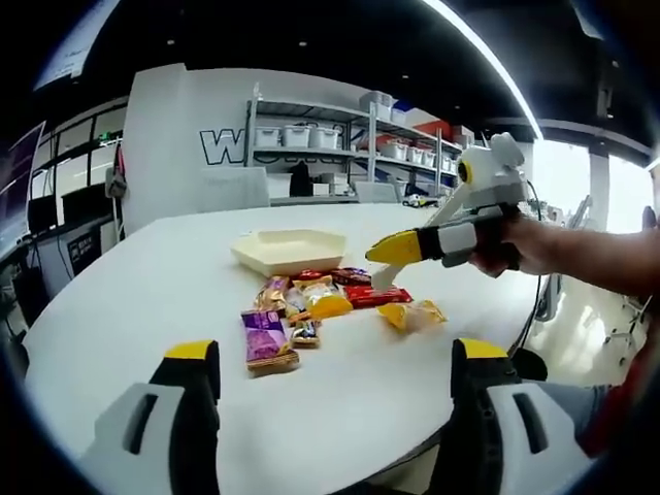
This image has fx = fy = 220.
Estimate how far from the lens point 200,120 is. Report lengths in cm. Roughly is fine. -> 197 centimeters
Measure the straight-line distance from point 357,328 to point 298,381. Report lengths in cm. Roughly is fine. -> 9 centimeters
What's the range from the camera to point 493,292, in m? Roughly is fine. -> 0.28 meters
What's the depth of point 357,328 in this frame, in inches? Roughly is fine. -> 9 inches
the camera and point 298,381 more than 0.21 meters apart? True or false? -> False
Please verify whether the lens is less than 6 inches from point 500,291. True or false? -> False
